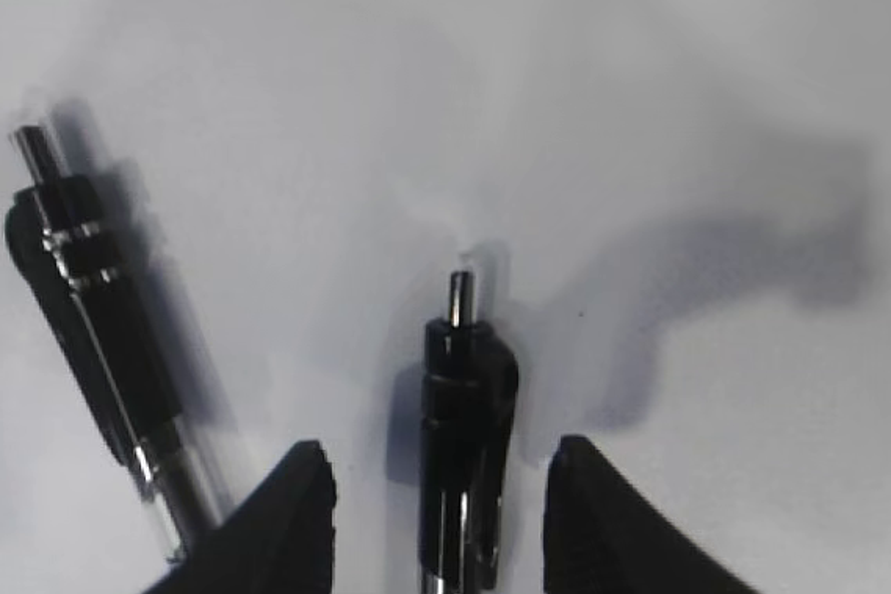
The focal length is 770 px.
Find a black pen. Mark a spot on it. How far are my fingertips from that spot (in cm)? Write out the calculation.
Where the fingertips would meet: pixel (434, 460), depth ≈ 12.1 cm
Black pen: pixel (472, 369), depth ≈ 12.4 cm
Forward = object depth - fingertip depth = 12.4 - 12.1 = 0.3 cm
Right of the fingertips ≈ 0.6 cm
Down from the fingertips ≈ -1.4 cm
Distance = √(forward² + right² + down²) = √(0.3² + 0.6² + (-1.4)²) = 1.6 cm
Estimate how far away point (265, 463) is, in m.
0.14
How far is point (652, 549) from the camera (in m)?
0.09
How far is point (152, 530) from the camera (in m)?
0.14
